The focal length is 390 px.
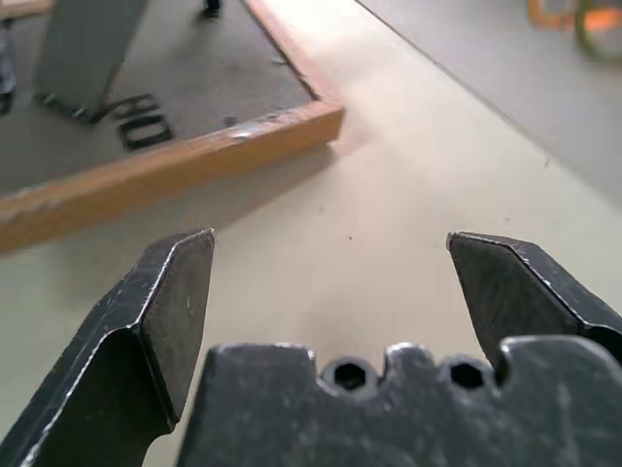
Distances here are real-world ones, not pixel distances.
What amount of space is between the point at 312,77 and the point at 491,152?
0.093 metres

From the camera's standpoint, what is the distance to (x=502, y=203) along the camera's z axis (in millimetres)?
166

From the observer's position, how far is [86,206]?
0.138 meters

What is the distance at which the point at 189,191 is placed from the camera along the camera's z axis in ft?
0.538

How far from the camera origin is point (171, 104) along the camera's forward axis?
165mm

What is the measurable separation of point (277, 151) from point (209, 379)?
13.4 centimetres

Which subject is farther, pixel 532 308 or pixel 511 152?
pixel 511 152

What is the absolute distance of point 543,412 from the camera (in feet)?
0.158

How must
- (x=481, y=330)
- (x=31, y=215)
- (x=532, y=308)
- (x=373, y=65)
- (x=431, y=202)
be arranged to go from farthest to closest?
(x=373, y=65) → (x=431, y=202) → (x=31, y=215) → (x=481, y=330) → (x=532, y=308)

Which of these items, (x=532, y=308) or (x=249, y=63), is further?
(x=249, y=63)

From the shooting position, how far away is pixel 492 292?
8.4 centimetres

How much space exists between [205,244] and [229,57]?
129 millimetres

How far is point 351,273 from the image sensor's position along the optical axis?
0.478 feet

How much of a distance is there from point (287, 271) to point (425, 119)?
110 millimetres

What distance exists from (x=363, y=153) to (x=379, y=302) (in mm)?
76

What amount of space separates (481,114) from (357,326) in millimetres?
134

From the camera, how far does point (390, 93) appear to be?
202 mm

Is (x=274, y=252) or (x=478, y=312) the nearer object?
(x=478, y=312)

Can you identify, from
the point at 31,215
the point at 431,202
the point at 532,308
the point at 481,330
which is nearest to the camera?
the point at 532,308

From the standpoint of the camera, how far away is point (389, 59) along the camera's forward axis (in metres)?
0.217

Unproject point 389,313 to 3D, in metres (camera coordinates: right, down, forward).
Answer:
(0.029, 0.029, 0.136)

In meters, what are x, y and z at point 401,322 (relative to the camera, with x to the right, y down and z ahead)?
(0.033, 0.031, 0.134)

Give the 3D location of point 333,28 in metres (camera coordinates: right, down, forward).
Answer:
(0.017, -0.125, 0.234)
